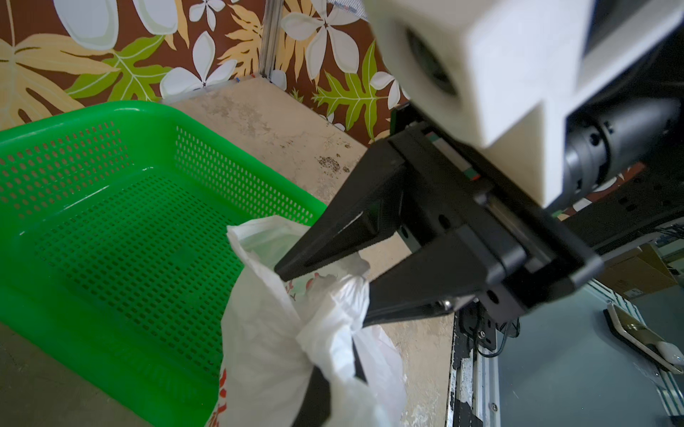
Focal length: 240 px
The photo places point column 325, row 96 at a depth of seven hundred fifty-one millimetres.
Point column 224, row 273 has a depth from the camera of three hundred forty-one millimetres.
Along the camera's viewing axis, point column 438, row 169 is one hundred one millimetres out.
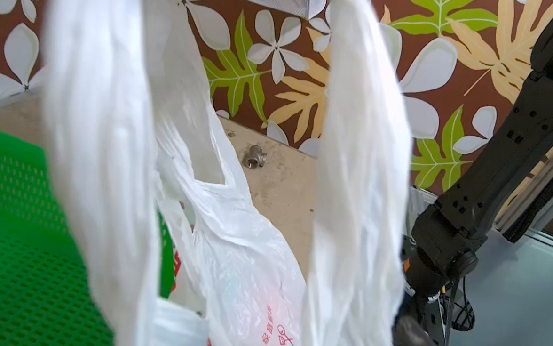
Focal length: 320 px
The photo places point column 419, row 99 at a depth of six hundred fifty-one millimetres.
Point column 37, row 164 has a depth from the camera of three hundred seventy-nine millimetres.
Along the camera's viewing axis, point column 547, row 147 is three hundred thirty millimetres out.
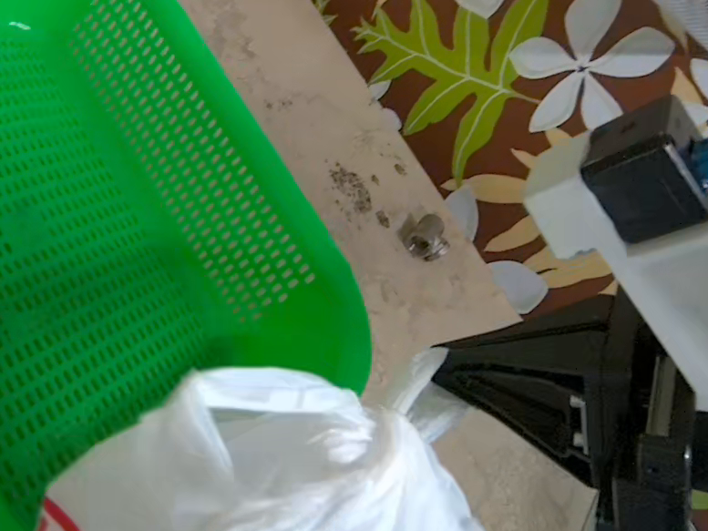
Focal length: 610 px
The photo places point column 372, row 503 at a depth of one hundred eight millimetres.
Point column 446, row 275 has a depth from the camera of six hundred ninety-five millimetres.
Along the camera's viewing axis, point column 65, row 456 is three hundred ten millimetres out.
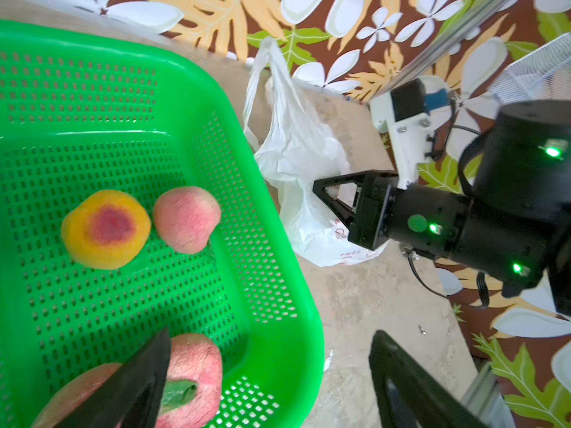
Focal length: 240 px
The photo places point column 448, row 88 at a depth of six hundred fifty-seven millimetres.
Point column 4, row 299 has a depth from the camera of one hundred eighty-seven millimetres.
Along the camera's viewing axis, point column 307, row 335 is two hundred forty-five millimetres out.
